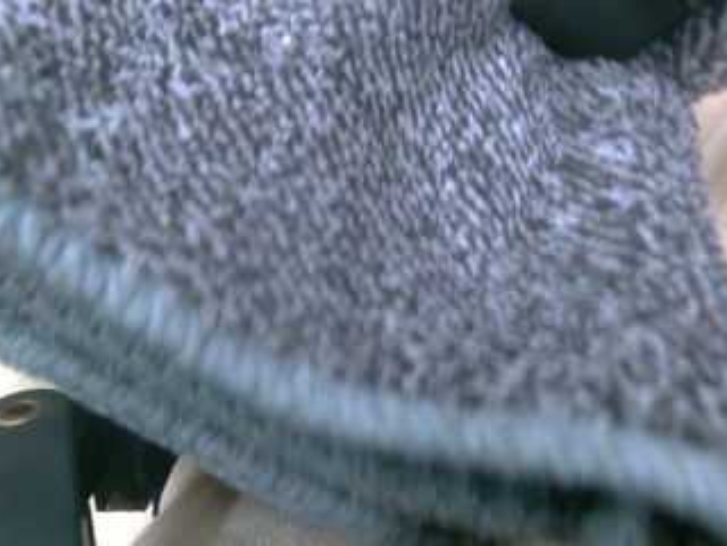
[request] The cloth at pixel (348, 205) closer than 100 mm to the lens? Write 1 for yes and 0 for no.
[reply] 1
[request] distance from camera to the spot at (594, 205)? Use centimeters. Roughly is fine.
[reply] Around 6 cm.
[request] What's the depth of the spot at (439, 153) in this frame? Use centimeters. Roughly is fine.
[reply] 7 cm or so.
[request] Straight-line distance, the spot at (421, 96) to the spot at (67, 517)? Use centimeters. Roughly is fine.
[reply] Best guess: 7 cm.
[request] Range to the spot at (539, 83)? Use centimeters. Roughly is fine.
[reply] I'd estimate 8 cm.
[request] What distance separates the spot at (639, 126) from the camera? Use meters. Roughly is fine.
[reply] Close to 0.07 m.
